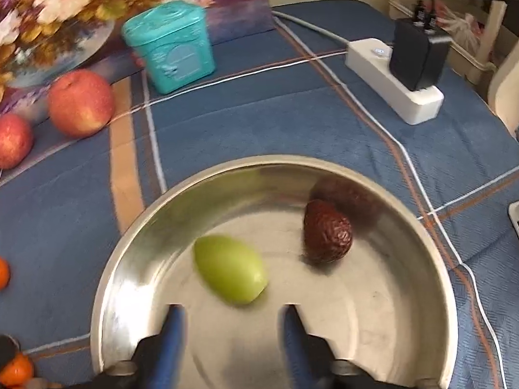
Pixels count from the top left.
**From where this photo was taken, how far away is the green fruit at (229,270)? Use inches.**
Its depth is about 7.2 in.

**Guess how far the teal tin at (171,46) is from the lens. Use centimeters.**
Around 24.1 cm.

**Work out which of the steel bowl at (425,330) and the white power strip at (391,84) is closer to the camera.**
Going with the steel bowl.

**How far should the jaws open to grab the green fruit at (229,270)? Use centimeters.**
3.9 cm wide.

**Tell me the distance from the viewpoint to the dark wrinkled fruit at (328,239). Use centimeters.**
Its depth is about 17.2 cm.

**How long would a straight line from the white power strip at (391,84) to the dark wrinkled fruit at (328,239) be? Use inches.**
Estimated: 7.1 in.

